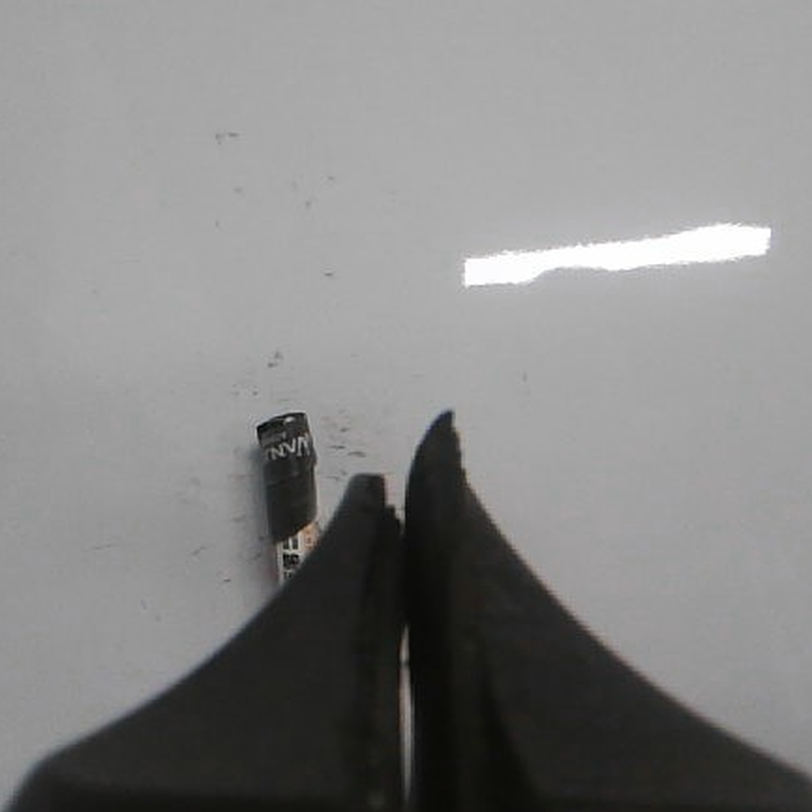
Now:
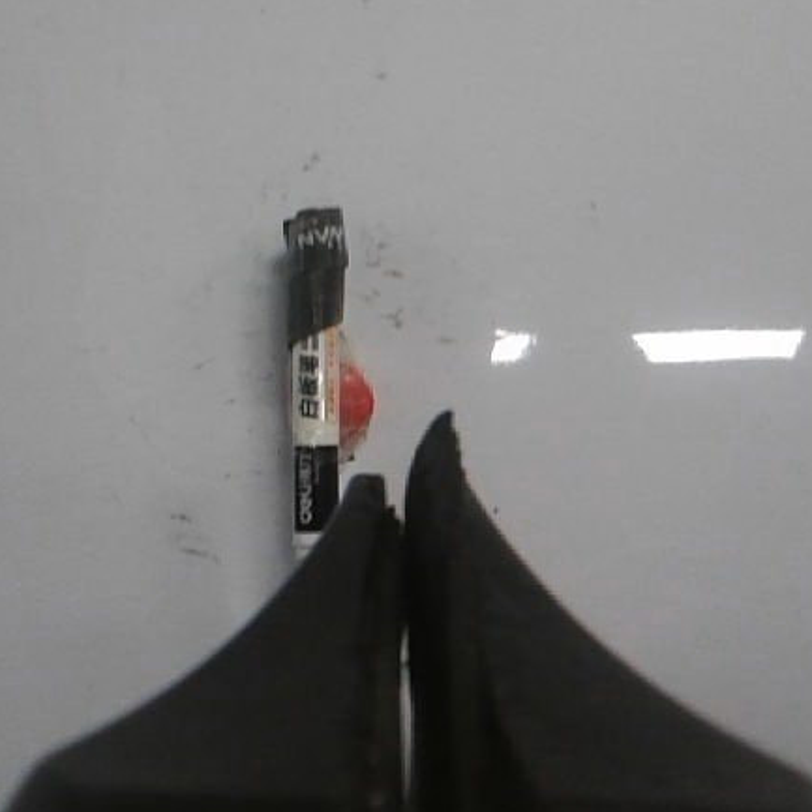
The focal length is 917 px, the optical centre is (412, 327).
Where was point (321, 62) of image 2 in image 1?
[276, 265]
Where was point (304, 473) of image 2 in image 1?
hidden
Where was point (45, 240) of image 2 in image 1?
[52, 452]
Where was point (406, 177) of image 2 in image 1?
[359, 365]
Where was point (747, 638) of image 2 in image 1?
hidden
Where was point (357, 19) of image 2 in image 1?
[304, 222]
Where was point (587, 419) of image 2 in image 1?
[528, 568]
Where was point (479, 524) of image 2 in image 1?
on the gripper
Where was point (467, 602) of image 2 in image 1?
on the gripper
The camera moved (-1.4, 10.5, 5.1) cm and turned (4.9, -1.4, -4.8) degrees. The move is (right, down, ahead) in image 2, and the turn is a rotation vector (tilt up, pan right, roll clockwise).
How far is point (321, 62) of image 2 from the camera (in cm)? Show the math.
Same point in image 1: (276, 265)
Lens distortion: small
Corrected for the turn = (276, 265) rotated by (-4.9, 1.4, 4.8) degrees = (301, 333)
Shift in y = 333 − 62 = 271 px
Pixels from centre = 333 − 327 = 6 px
Depth = (focal length × move down − pixels from centre × move ahead) / shift = (917 × 10.5 − 6 × 5.1) / 271 = (9628.5 − 30.6) / 271 = 9597.9 / 271 = 35.4 cm
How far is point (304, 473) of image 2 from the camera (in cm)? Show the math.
Same point in image 1: hidden, so can't triangulate
Depth ≈ 28.9 cm
